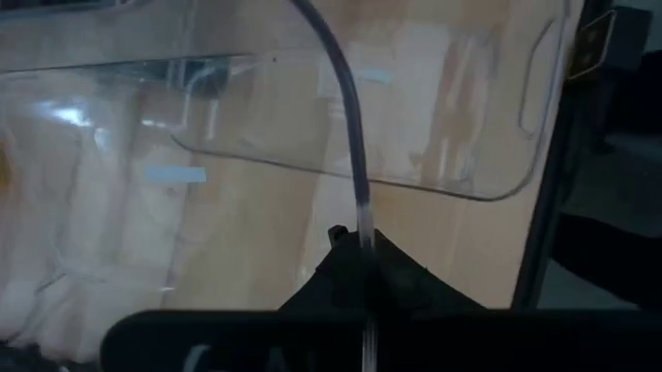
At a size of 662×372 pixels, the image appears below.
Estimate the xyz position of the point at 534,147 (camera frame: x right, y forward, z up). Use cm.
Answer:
(19.0, 31.5, 4.0)

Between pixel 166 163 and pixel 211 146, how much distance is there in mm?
55

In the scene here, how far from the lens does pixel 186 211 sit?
358 millimetres

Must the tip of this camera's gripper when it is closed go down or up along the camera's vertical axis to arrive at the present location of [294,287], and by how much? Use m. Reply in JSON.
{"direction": "down", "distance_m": 0.082}

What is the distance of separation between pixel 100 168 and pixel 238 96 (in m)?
0.177

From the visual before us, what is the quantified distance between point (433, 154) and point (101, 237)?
0.368 meters

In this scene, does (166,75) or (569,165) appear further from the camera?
(166,75)

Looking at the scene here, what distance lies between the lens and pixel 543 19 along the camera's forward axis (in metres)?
0.319

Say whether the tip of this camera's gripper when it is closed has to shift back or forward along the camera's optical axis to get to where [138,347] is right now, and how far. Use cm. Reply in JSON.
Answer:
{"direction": "back", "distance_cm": 7.6}

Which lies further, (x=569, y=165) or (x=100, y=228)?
(x=100, y=228)

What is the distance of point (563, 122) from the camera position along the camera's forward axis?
299 mm

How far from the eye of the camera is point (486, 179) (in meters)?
0.323

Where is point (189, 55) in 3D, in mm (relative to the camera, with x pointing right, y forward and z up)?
(-154, 356, 144)

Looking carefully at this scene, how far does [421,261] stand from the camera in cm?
33.1

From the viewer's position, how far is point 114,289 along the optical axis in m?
0.365

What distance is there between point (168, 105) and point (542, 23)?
1.275 ft

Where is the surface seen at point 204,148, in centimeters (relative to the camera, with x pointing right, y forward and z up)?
(-13.7, 35.5, 4.4)

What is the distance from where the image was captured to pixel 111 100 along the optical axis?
0.368 meters

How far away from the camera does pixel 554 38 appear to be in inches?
12.16

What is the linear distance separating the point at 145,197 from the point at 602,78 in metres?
0.441

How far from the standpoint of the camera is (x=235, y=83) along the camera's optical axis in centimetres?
35.1

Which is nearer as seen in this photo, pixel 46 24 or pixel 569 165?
pixel 569 165

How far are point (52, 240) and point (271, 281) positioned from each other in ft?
0.845

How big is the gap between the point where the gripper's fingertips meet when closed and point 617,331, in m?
0.077

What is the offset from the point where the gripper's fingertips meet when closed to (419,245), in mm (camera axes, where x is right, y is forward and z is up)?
(75, 221, -36)
